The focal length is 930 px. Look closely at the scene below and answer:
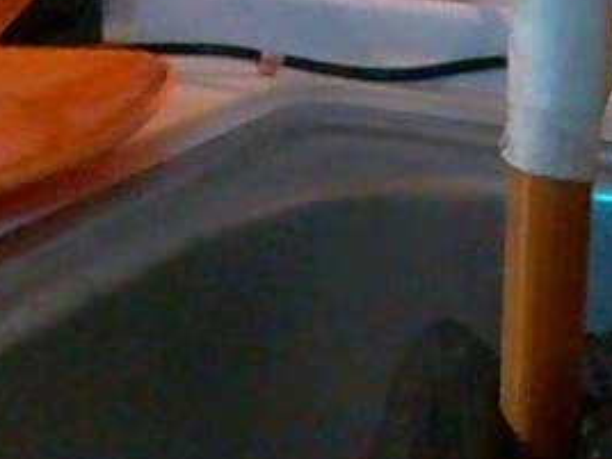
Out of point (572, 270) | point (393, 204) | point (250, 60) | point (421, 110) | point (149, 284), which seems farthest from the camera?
point (250, 60)

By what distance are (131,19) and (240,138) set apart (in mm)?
155

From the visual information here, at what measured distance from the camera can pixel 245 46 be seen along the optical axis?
0.437 meters

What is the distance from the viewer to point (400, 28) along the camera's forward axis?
0.404 meters

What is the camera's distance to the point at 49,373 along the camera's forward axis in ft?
0.720

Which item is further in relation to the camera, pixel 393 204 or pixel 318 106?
pixel 318 106

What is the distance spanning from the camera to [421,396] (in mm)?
78

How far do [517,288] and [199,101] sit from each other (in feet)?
1.007

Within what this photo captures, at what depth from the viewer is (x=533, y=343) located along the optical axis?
0.242 ft

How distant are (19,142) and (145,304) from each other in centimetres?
8.5

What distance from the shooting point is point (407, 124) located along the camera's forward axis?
34.3cm

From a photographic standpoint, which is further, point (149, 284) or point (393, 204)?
point (393, 204)

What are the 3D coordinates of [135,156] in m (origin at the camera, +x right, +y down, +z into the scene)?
(-0.054, -0.023, 0.316)

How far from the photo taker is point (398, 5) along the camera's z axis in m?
0.404

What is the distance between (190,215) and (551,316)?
210mm

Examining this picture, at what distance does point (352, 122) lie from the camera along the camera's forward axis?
346 mm

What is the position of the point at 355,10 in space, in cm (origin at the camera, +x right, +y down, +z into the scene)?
(2.2, -9.6, 41.2)
